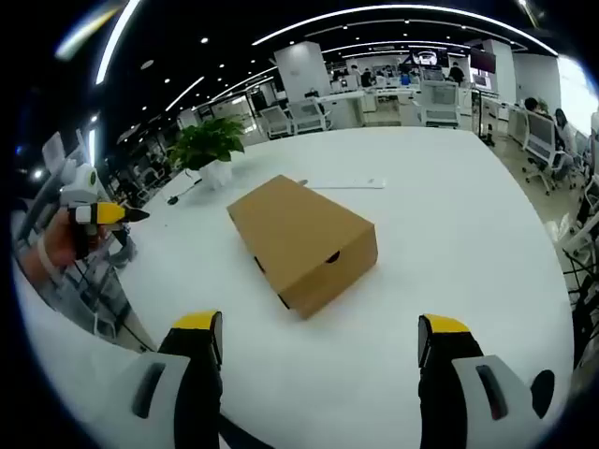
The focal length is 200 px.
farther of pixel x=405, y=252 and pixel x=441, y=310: Pixel x=405, y=252
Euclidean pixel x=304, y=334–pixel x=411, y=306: 162 mm
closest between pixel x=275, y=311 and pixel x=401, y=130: Pixel x=275, y=311
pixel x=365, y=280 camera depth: 303 mm
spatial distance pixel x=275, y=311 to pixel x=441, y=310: 260 mm
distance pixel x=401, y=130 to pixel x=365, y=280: 818 mm
